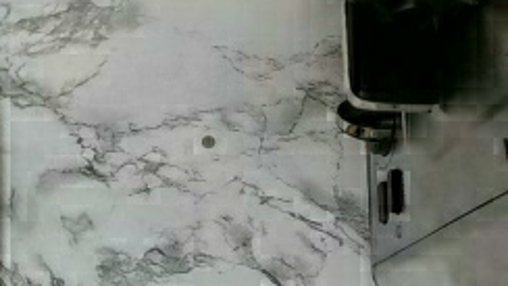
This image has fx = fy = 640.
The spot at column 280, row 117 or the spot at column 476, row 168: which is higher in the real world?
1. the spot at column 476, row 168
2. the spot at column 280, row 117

1. the spot at column 476, row 168

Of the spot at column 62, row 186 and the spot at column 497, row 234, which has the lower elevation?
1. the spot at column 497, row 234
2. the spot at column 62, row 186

2. the spot at column 62, row 186

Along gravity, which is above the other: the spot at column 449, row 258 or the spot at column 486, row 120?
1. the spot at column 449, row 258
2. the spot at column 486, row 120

2. the spot at column 486, row 120

